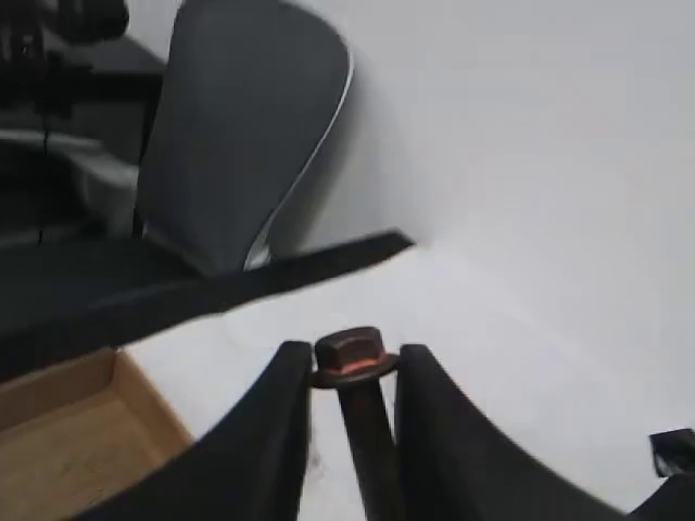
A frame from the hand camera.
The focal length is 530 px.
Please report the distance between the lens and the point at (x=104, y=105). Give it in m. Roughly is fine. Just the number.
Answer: 1.24
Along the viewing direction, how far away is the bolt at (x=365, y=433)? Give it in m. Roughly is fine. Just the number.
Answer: 0.13
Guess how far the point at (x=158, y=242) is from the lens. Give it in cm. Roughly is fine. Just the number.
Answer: 124
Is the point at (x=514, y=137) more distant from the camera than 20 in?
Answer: yes
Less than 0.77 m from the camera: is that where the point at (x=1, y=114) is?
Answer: no
